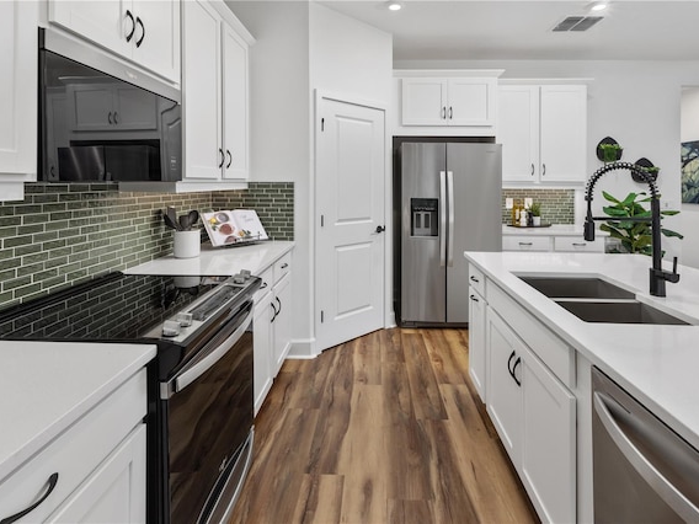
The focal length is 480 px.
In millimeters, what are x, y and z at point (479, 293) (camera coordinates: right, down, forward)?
(709, 171, 2616)

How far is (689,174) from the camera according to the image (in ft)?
19.2

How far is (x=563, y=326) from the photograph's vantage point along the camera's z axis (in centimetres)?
134

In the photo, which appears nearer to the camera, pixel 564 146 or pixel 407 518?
pixel 407 518

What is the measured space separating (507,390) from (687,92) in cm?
590

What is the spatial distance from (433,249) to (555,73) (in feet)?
8.10

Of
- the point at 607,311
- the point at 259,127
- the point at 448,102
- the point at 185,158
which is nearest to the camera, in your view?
the point at 607,311

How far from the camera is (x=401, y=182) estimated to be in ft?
14.7

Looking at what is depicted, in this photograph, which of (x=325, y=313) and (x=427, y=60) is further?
(x=427, y=60)

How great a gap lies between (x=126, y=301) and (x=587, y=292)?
1952 mm

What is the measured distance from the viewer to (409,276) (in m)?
4.53

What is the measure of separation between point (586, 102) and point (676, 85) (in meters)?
1.11

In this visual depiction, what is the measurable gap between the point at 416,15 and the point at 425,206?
63.3 inches

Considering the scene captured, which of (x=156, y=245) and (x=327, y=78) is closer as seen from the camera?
(x=156, y=245)

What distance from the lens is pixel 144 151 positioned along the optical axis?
1.80 meters

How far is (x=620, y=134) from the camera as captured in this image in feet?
16.9

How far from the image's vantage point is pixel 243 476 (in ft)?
6.53

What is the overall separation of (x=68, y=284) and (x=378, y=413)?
5.52ft

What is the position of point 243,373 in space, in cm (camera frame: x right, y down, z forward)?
(-43, 45, 194)

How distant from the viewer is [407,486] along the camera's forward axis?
2027 millimetres

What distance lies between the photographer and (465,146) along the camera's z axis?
438cm

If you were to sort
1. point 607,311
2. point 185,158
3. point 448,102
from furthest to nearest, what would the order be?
point 448,102
point 185,158
point 607,311

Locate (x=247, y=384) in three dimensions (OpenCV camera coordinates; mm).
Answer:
(-426, 514, 2032)
